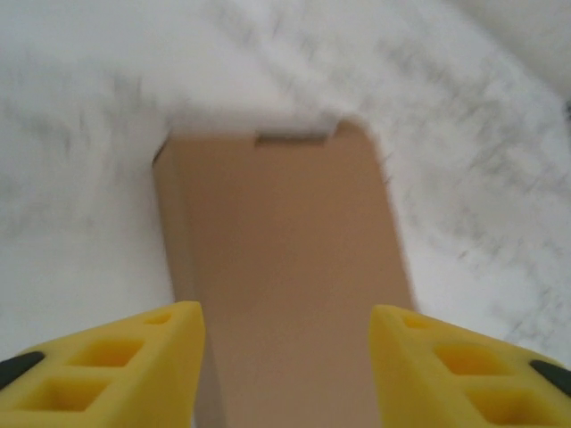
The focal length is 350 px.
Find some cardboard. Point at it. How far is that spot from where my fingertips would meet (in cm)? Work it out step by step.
Where the fingertips would meet: pixel (287, 321), depth ≈ 9.5 cm
Cardboard: pixel (280, 235), depth ≈ 20.6 cm
Ahead = object depth − fingertip depth = 20.6 − 9.5 = 11.1 cm
Right of the fingertips ≈ -0.3 cm
Down from the fingertips ≈ -1.6 cm
Straight-line distance = √(ahead² + right² + down²) = √(11.1² + (-0.3)² + (-1.6)²) = 11.2 cm
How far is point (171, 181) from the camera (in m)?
0.191
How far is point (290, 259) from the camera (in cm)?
20.6
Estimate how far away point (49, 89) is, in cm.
20.5
